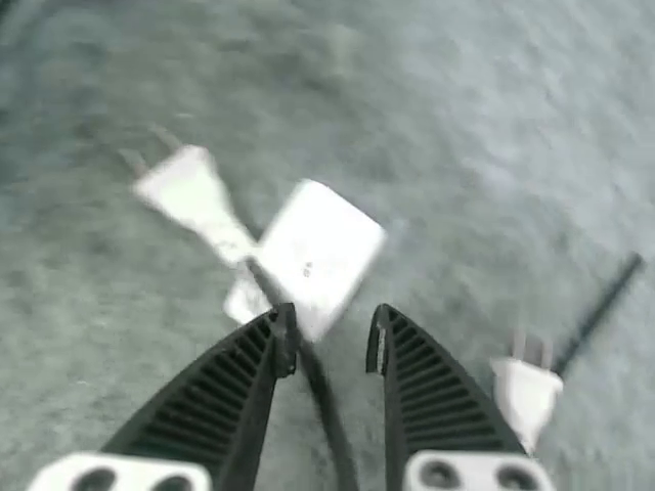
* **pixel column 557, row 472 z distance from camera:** 6.8 inches.
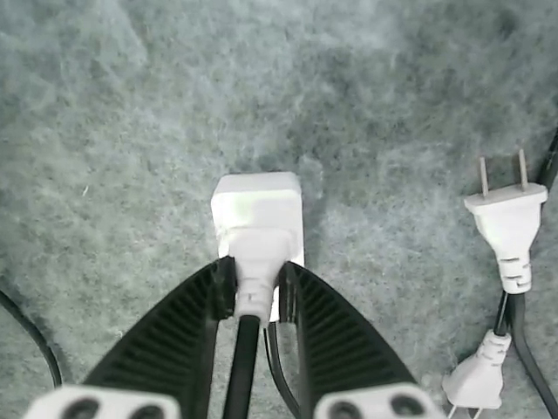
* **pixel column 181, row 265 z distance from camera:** 6.4 inches.
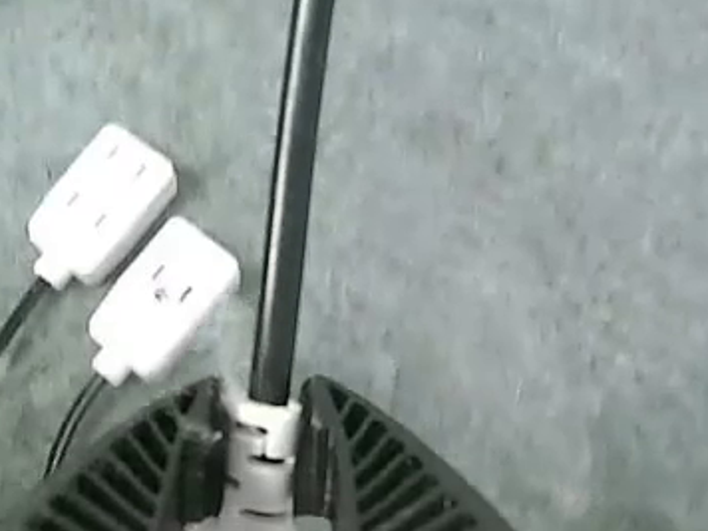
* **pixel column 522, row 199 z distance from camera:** 13.1 inches.
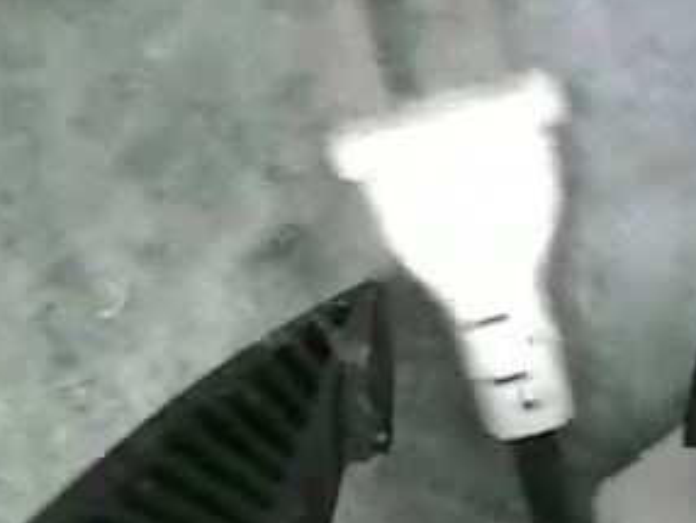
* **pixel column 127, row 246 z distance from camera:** 4.9 inches.
